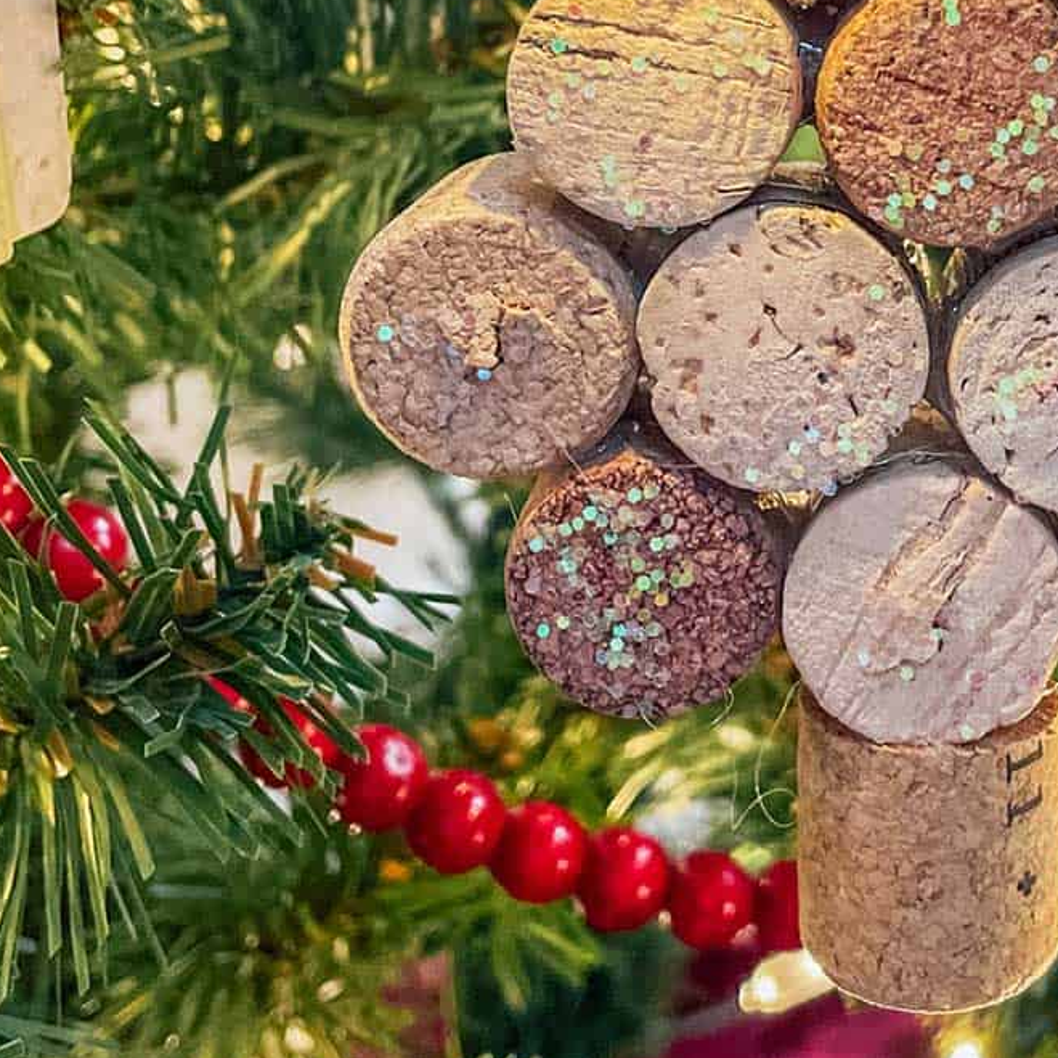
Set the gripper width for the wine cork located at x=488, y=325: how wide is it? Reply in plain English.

Looks like 2.5 cm.

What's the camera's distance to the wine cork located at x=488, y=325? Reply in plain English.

Looks like 24.0 cm.

